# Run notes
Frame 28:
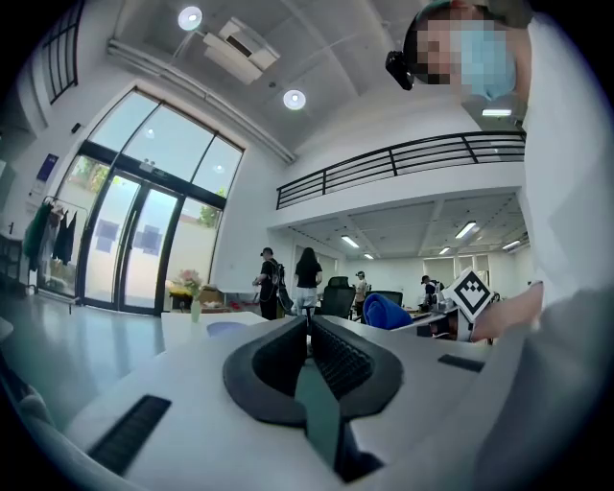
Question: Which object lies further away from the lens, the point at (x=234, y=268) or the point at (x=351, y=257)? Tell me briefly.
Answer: The point at (x=351, y=257), by depth.

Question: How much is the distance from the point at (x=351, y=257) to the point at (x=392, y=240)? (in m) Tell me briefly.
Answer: roughly 2.16 metres

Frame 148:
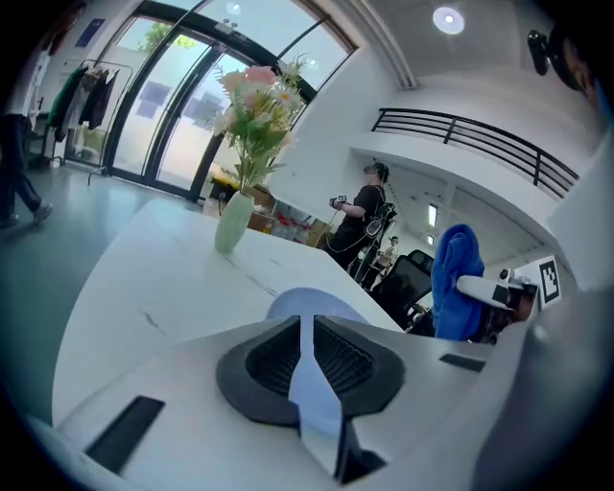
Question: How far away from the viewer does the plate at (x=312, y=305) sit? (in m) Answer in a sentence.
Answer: The plate at (x=312, y=305) sits about 0.28 metres away.

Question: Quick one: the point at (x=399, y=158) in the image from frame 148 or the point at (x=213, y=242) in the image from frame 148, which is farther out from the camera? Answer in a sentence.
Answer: The point at (x=399, y=158) in the image from frame 148 is more distant.

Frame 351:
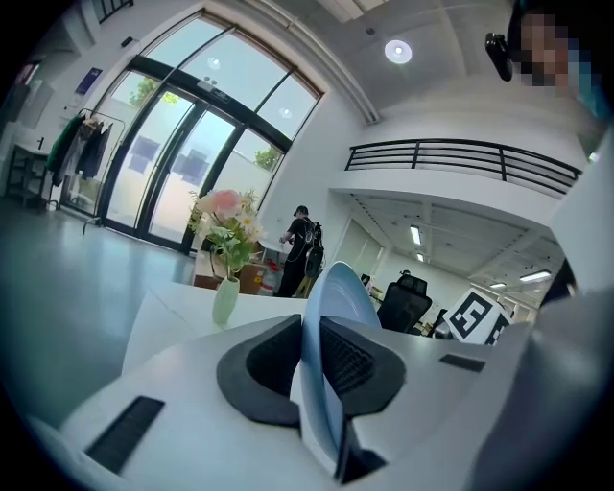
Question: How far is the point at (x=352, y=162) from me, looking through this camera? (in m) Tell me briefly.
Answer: Maybe 3.09 metres.

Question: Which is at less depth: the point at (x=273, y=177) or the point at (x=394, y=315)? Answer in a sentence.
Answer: That's the point at (x=394, y=315).

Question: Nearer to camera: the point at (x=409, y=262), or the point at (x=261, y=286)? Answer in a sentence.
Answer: The point at (x=261, y=286) is closest.

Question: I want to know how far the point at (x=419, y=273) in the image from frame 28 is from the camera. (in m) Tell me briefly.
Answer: Roughly 4.90 metres.

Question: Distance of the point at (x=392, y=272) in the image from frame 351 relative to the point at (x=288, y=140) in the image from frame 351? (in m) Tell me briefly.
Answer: approx 5.65 metres

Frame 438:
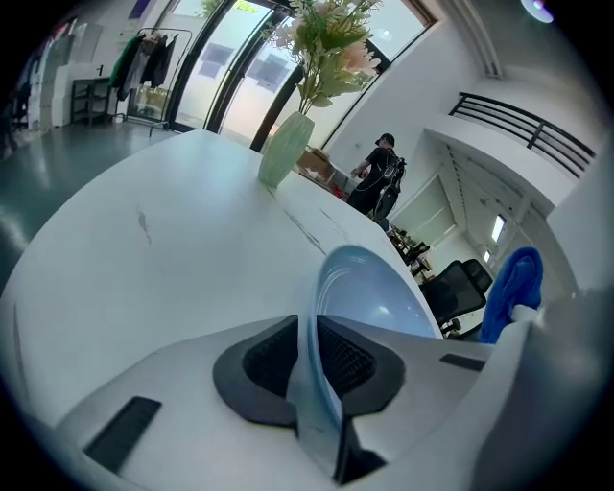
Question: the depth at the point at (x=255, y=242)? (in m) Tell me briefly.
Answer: Somewhere near 0.15 metres.

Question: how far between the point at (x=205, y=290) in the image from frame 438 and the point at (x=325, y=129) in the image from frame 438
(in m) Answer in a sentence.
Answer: It's about 2.69 metres.

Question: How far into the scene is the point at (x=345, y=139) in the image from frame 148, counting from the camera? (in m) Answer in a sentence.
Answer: It's 2.43 metres away.

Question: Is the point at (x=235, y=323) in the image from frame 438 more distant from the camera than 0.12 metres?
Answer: No

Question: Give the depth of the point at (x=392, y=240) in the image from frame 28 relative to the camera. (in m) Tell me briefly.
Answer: 4.43 metres from the camera.

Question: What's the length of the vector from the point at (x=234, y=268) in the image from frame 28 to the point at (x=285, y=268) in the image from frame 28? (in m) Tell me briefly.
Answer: approx 1.54 metres

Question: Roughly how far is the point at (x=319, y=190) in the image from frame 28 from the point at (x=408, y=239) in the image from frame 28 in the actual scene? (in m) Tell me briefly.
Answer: Roughly 3.34 metres.

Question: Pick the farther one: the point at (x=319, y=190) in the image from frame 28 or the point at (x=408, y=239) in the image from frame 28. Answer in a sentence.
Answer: The point at (x=408, y=239) in the image from frame 28, it's more distant.

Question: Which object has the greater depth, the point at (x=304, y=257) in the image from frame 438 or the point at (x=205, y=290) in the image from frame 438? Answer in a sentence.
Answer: The point at (x=304, y=257) in the image from frame 438 is further away.

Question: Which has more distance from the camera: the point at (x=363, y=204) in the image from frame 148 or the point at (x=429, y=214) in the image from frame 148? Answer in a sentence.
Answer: The point at (x=429, y=214) in the image from frame 148 is farther.

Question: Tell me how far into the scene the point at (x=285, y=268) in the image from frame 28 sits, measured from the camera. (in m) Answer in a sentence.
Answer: That's 4.16 metres.

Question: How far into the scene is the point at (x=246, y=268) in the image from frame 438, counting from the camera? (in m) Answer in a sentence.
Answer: It's 0.12 metres away.

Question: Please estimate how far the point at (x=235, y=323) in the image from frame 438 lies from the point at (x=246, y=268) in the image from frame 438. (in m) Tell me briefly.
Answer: Roughly 0.05 metres.

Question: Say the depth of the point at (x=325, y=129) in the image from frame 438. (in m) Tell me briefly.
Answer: Roughly 1.97 metres from the viewpoint.

